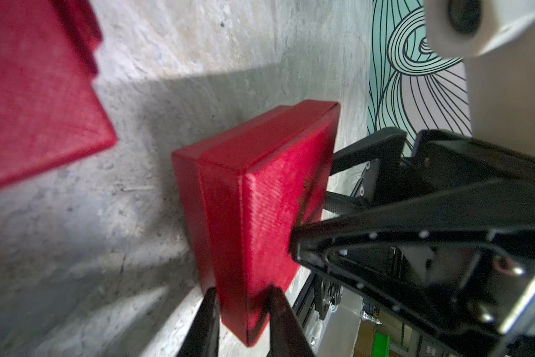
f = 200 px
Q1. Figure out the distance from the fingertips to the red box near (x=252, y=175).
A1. Around 6.3 cm.

